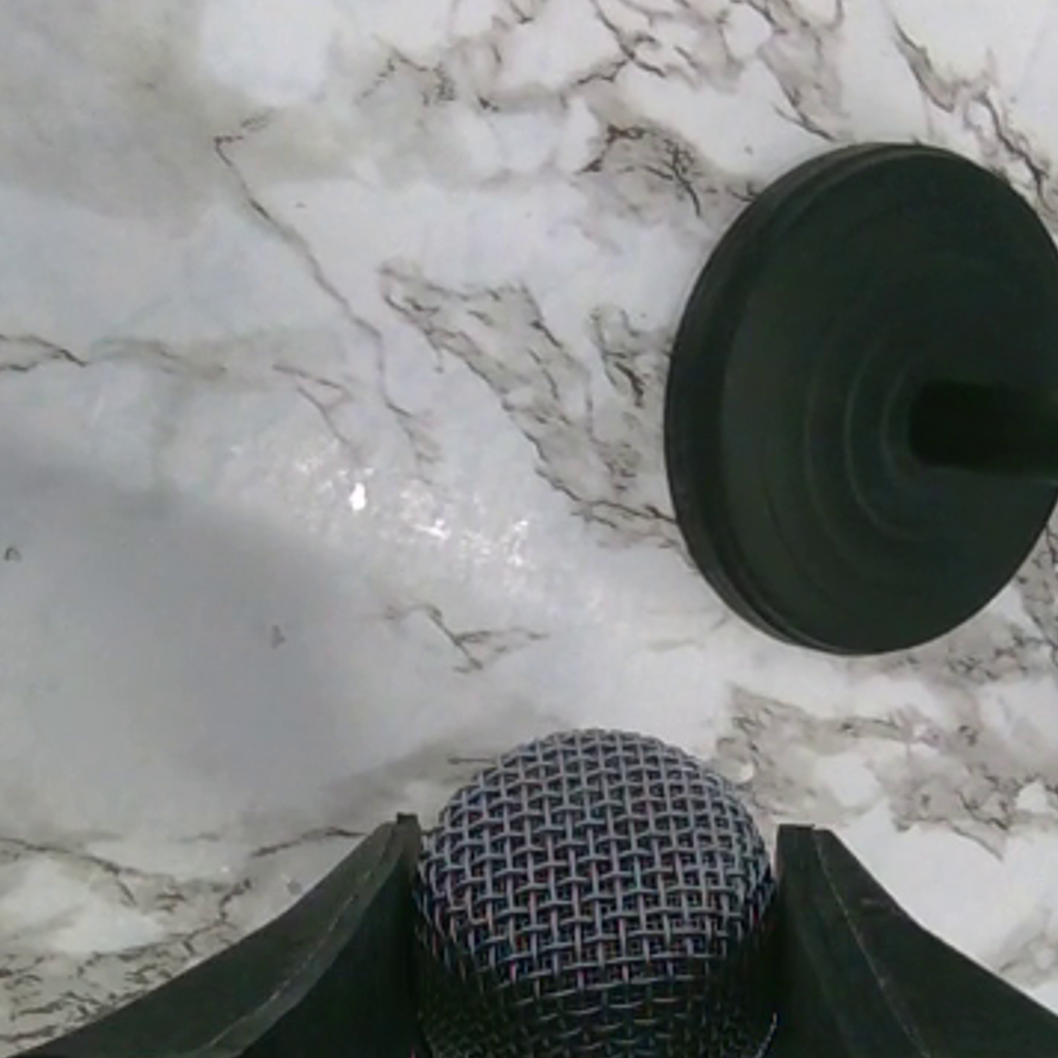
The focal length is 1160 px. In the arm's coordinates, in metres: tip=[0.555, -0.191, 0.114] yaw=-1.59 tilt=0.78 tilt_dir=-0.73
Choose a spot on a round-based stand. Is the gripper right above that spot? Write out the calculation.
Round-based stand: pixel (884, 271)
Going straight down, the gripper lands at: (616, 853)
Error right in the image ≈ 0.104 m
Error up in the image ≈ 0.075 m
Image right, in the arm's axes = (cos(yaw), sin(yaw)) = (cos(-1.59), sin(-1.59)) = (-0.019, -1.000)
Image up, in the arm's axes = (-sin(yaw), cos(yaw)) = (1.000, -0.019)
Move = error right × image right + error up × image up = 0.104 × (-0.019, -1.000) + 0.075 × (1.000, -0.019) = (0.073, -0.105) m
New position = tip + move = (0.555, -0.191) + (0.073, -0.105) = (0.628, -0.296) m
Distance to move = √(0.073² + (-0.105)²) = 0.128 m
Lined up (within 0.02 m)? 0.128 ≥ 0.02, so no
